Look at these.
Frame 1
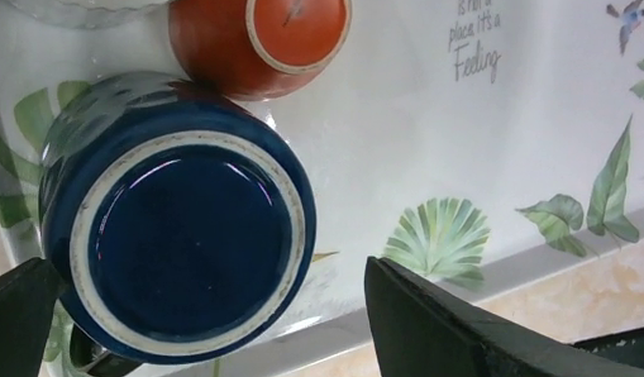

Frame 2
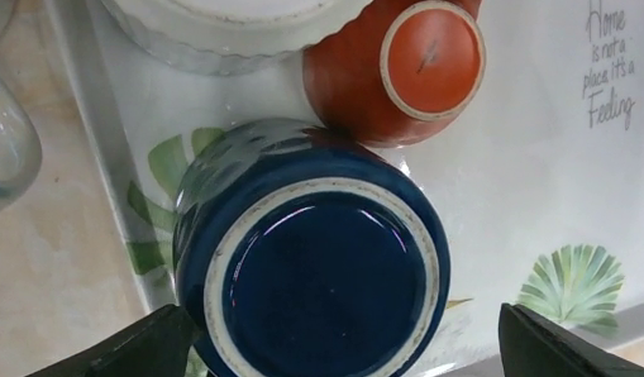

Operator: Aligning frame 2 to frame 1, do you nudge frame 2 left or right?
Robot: left
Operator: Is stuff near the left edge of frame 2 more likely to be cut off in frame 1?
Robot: yes
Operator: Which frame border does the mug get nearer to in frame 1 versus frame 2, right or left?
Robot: left
